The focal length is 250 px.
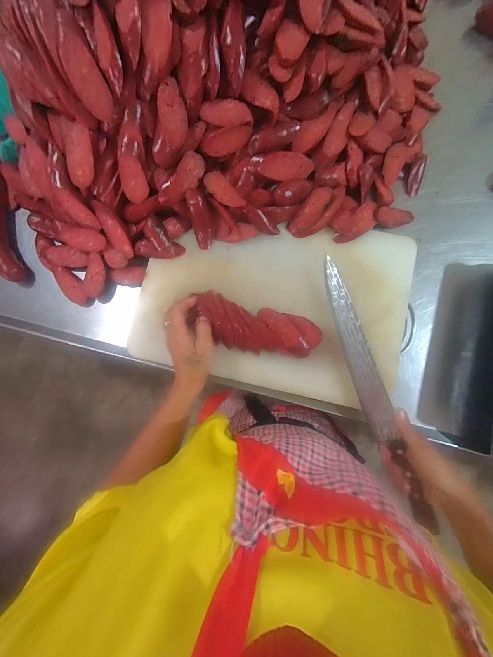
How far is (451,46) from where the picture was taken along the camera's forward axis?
0.48 m

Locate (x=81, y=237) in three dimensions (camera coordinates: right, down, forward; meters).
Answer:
(-0.283, -0.157, 0.432)

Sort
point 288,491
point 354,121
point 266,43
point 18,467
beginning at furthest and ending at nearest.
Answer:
point 18,467
point 354,121
point 266,43
point 288,491

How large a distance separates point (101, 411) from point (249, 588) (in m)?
1.25

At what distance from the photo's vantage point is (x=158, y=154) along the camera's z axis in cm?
35.8

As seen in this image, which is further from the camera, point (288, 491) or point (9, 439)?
point (9, 439)

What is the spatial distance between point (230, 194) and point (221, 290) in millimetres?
151

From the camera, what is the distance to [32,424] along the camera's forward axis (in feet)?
4.06

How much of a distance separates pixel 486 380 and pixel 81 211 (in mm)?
739

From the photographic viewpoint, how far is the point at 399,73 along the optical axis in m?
0.43

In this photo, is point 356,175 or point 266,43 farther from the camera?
point 356,175

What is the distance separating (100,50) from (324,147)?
1.040 ft

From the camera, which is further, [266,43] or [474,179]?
[474,179]

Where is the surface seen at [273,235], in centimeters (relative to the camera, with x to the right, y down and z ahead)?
(4.6, -15.8, 42.4)

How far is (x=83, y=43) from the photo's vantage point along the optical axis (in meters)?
0.30

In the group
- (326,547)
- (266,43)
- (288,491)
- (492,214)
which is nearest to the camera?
(326,547)

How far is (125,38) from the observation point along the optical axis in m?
0.30

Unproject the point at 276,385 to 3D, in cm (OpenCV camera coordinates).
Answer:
(4.9, 9.0, 40.5)

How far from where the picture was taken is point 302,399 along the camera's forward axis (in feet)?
1.35

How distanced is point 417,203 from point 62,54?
558 millimetres

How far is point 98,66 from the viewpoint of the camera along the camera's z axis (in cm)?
31.5

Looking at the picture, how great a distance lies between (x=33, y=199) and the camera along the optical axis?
45.8 cm

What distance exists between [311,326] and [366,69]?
394mm
